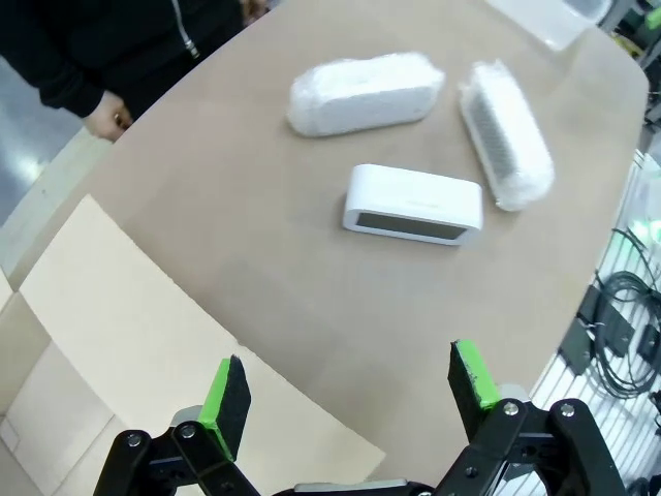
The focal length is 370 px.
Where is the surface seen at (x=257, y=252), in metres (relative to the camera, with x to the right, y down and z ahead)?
(-0.077, 0.001, 0.397)

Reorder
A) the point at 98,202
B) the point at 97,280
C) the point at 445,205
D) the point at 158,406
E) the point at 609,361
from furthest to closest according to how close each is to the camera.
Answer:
the point at 609,361 → the point at 98,202 → the point at 445,205 → the point at 97,280 → the point at 158,406

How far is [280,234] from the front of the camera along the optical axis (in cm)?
40.3

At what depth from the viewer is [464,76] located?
1.532 ft

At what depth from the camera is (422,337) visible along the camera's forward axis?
1.253 ft

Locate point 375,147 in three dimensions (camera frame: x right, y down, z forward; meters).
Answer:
(0.055, -0.124, 0.432)

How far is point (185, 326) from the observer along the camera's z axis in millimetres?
269

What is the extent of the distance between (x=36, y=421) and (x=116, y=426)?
131 mm

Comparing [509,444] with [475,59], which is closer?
[509,444]

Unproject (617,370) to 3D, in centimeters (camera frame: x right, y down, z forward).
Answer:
(52.5, 21.7, 51.1)

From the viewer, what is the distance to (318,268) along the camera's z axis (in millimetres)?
396

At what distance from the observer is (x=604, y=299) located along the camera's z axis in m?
0.527

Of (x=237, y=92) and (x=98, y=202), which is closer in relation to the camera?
(x=98, y=202)

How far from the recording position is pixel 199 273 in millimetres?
389

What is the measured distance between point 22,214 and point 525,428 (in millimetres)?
1927

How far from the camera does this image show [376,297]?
0.390 m

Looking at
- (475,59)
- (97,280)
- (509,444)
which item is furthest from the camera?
(475,59)

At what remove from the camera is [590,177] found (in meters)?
0.440

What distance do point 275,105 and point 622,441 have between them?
82.8 cm

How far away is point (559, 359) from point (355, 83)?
52.3 cm

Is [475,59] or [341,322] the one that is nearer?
[341,322]

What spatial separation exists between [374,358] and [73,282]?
0.987 feet

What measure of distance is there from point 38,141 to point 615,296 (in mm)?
2184
